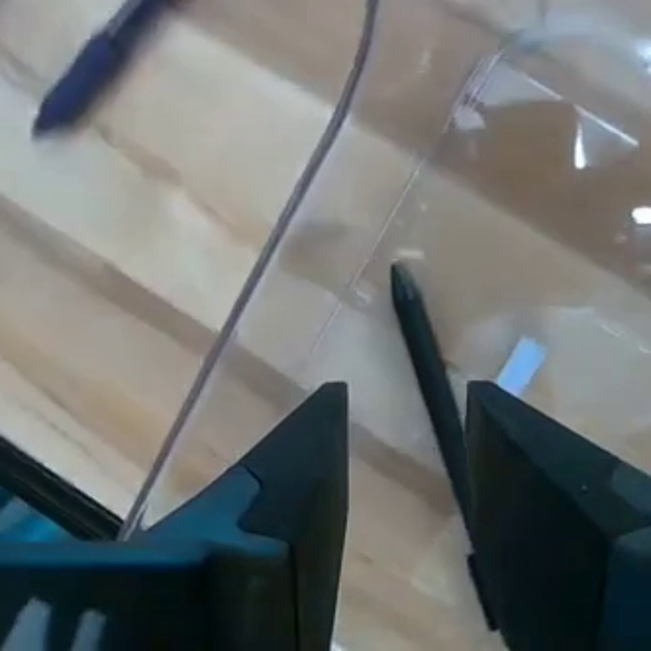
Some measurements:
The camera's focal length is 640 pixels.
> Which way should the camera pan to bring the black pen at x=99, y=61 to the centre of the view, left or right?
left
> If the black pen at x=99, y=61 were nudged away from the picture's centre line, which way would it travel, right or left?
left
